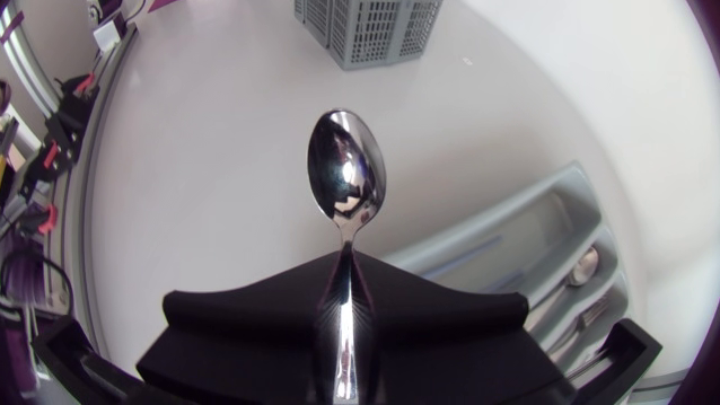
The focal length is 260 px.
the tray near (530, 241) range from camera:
24.6 centimetres
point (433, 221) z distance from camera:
24.2 centimetres
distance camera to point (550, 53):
41.0 centimetres
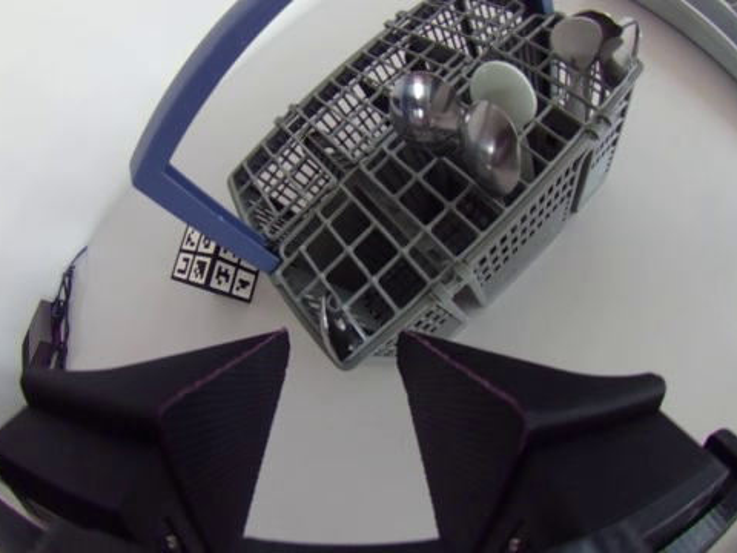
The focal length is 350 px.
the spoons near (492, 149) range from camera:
10.5 centimetres
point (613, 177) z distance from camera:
21.5 centimetres
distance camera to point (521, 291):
23.0 centimetres
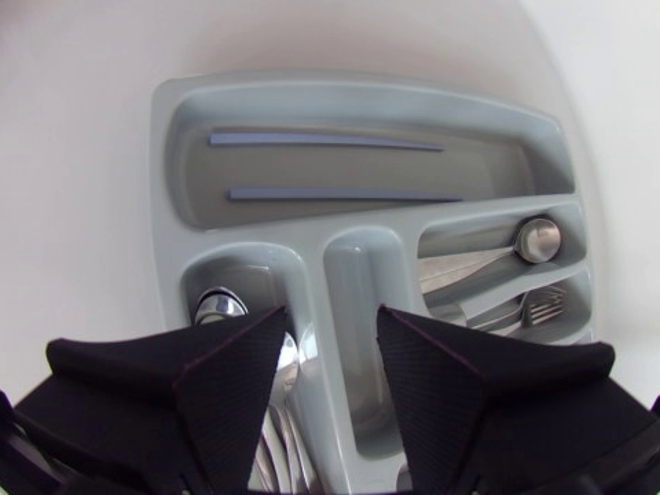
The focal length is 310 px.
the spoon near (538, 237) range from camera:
25.0 centimetres
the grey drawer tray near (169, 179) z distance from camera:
13.1 centimetres
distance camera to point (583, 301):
23.5 centimetres
